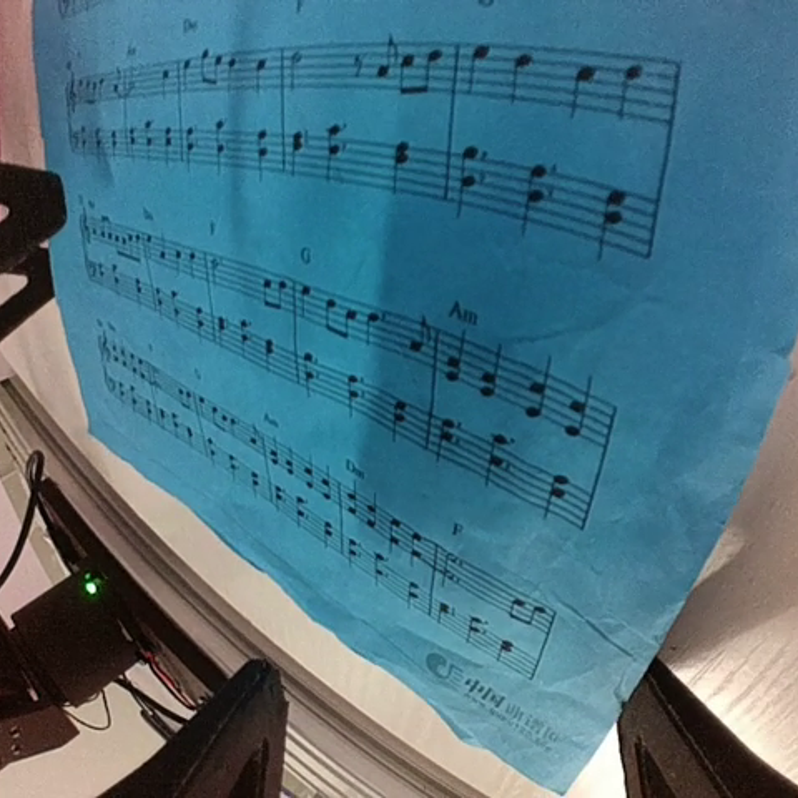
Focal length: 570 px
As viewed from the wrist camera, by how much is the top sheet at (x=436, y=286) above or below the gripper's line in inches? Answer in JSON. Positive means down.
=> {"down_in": -2.6}
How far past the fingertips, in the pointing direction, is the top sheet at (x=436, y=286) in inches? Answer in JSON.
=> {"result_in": 0.8}
